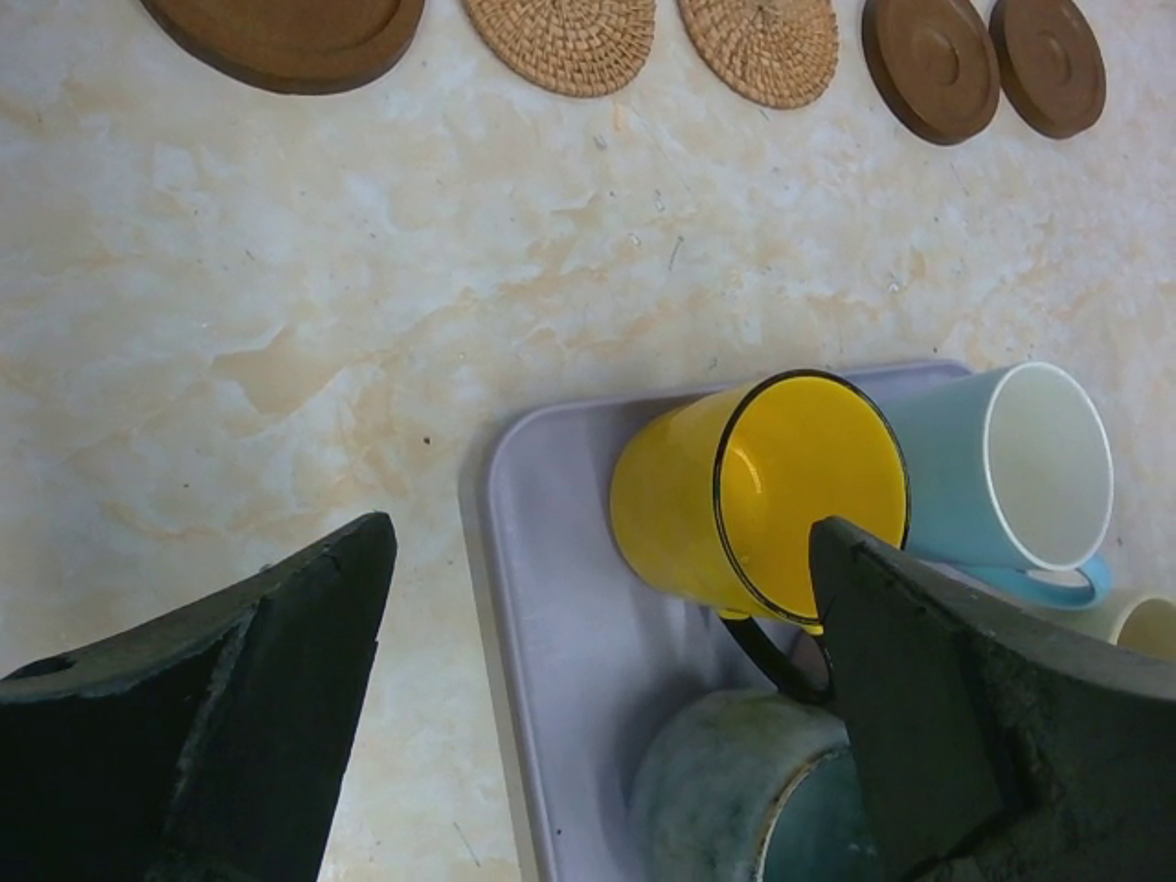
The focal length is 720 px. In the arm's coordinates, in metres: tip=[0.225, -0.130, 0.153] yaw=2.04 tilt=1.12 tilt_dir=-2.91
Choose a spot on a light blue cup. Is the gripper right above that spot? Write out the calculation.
Light blue cup: pixel (1006, 451)
Spot straight below the gripper: (446, 557)
Offset right in the image ≈ 0.235 m
Offset up in the image ≈ 0.048 m
Image right, in the arm's axes = (cos(yaw), sin(yaw)) = (cos(2.04), sin(2.04)) = (-0.452, 0.892)
Image up, in the arm's axes = (-sin(yaw), cos(yaw)) = (-0.892, -0.452)
Move = offset right × image right + offset up × image up = 0.235 × (-0.452, 0.892) + 0.048 × (-0.892, -0.452) = (-0.149, 0.188) m
Target = tip + move = (0.225, -0.130) + (-0.149, 0.188) = (0.076, 0.058) m
Distance to move = √((-0.149)² + 0.188²) = 0.240 m
Lined up (within 0.02 m)? 0.240 ≥ 0.02, so no
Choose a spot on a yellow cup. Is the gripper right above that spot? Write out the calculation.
Yellow cup: pixel (704, 487)
Spot straight below the gripper: (446, 557)
Offset right in the image ≈ 0.064 m
Offset up in the image ≈ 0.020 m
Image right, in the arm's axes = (cos(yaw), sin(yaw)) = (cos(2.04), sin(2.04)) = (-0.452, 0.892)
Image up, in the arm's axes = (-sin(yaw), cos(yaw)) = (-0.892, -0.452)
Move = offset right × image right + offset up × image up = 0.064 × (-0.452, 0.892) + 0.020 × (-0.892, -0.452) = (-0.047, 0.048) m
Target = tip + move = (0.225, -0.130) + (-0.047, 0.048) = (0.178, -0.082) m
Distance to move = √((-0.047)² + 0.048²) = 0.067 m
Lined up (within 0.02 m)? 0.067 ≥ 0.02, so no
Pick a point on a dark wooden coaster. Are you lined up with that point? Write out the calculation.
Dark wooden coaster: pixel (928, 46)
Spot straight below the gripper: (446, 557)
Offset right in the image ≈ 0.279 m
Offset up in the image ≈ 0.310 m
Image right, in the arm's axes = (cos(yaw), sin(yaw)) = (cos(2.04), sin(2.04)) = (-0.452, 0.892)
Image up, in the arm's axes = (-sin(yaw), cos(yaw)) = (-0.892, -0.452)
Move = offset right × image right + offset up × image up = 0.279 × (-0.452, 0.892) + 0.310 × (-0.892, -0.452) = (-0.403, 0.109) m
Target = tip + move = (0.225, -0.130) + (-0.403, 0.109) = (-0.178, -0.021) m
Distance to move = √((-0.403)² + 0.109²) = 0.417 m
Lined up (within 0.02 m)? 0.417 ≥ 0.02, so no
